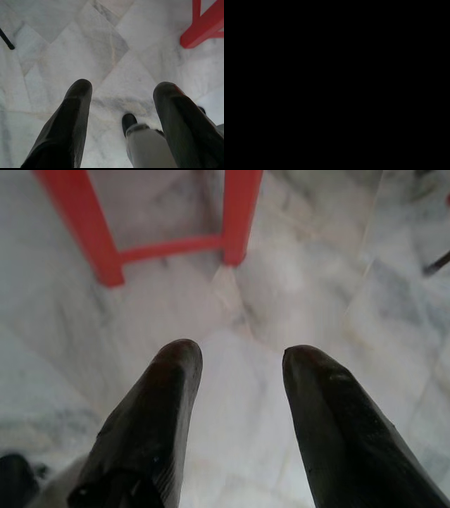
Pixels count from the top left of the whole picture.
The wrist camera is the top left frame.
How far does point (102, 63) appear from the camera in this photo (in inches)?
27.63

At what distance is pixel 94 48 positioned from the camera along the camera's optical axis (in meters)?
0.711

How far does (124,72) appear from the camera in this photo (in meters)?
0.689

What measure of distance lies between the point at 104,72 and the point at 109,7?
33.3cm

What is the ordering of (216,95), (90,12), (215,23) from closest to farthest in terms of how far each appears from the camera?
1. (215,23)
2. (216,95)
3. (90,12)

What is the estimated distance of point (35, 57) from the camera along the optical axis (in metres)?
0.738

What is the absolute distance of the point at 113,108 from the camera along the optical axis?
682 mm

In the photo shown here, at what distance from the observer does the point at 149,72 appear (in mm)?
679

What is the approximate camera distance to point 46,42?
739mm

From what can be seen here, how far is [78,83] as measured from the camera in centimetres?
9.8

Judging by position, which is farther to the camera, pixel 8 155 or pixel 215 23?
pixel 8 155

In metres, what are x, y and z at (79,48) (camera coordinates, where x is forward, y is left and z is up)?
(0.719, 0.167, 0.182)

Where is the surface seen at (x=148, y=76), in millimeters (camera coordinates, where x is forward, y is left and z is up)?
(679, -172, 37)

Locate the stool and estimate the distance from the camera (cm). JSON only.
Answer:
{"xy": [205, 26], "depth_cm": 51.1}

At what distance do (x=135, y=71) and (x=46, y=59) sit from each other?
0.454 meters

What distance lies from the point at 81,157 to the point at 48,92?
707 millimetres

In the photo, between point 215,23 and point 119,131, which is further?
point 119,131

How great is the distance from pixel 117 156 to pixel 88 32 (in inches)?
24.44
